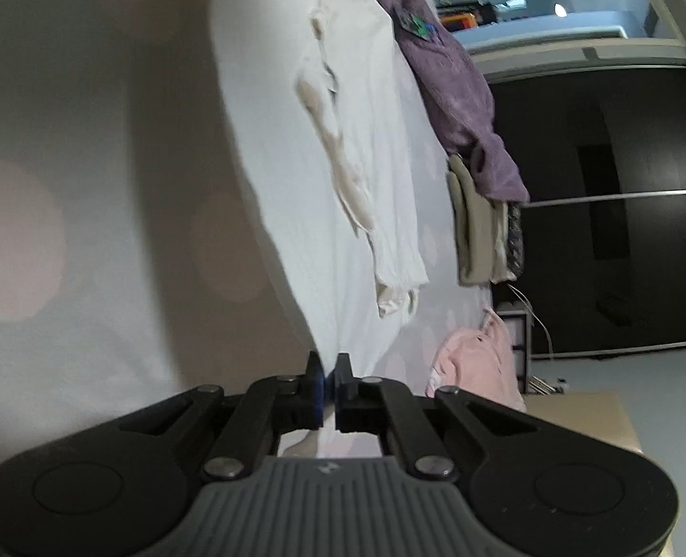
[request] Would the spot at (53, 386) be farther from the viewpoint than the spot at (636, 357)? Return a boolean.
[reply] False
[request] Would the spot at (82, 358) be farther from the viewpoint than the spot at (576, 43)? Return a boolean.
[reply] False
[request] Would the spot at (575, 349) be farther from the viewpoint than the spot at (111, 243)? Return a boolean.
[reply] True
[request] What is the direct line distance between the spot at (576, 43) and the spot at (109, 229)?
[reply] ~268 cm
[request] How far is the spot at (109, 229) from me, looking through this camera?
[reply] ~14 cm
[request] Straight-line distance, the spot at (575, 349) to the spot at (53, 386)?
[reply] ~209 cm
